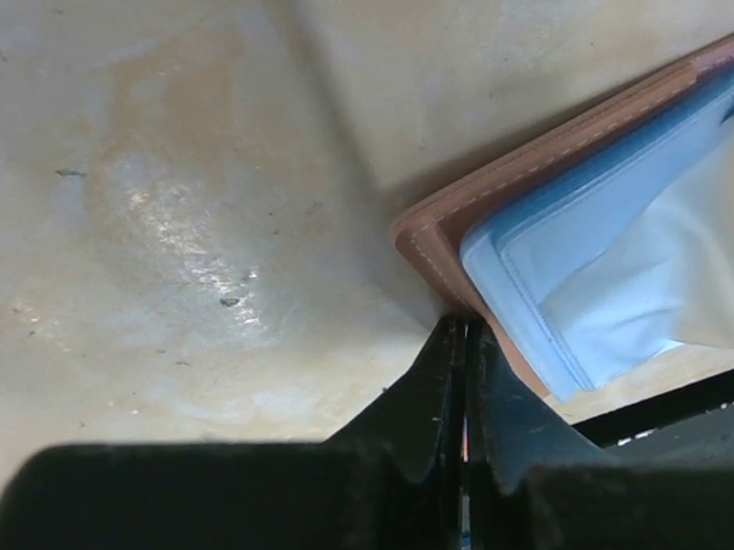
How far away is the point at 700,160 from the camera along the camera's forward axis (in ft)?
0.353

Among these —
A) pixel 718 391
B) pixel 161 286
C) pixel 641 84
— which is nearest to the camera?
pixel 641 84

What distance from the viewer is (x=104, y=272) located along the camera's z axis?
0.365 feet

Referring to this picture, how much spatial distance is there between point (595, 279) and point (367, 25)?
7.5cm

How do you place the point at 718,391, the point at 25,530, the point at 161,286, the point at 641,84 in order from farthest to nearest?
the point at 718,391 → the point at 161,286 → the point at 641,84 → the point at 25,530

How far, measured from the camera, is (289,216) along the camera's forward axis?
10.8 centimetres

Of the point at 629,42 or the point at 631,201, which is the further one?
the point at 631,201

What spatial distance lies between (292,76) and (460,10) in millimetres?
25

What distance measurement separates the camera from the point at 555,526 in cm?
3.0

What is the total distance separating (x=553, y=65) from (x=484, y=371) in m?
0.052

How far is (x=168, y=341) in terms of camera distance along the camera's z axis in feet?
0.428

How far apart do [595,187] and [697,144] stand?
0.020m

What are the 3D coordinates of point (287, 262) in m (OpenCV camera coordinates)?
(-0.014, -0.002, 0.118)

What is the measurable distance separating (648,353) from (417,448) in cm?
10.6

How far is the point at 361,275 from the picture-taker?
12.5cm

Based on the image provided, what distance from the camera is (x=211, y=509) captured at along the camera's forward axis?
1.30 inches

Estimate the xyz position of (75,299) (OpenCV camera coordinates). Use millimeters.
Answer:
(-49, 4, 116)

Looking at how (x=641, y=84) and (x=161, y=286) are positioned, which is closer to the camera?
(x=641, y=84)

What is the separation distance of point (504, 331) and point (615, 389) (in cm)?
9.1

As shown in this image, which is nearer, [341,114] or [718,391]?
[341,114]

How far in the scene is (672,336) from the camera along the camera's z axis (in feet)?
0.496

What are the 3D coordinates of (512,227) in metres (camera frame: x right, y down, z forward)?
(0.027, -0.009, 0.111)

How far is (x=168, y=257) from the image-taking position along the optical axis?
0.111 m
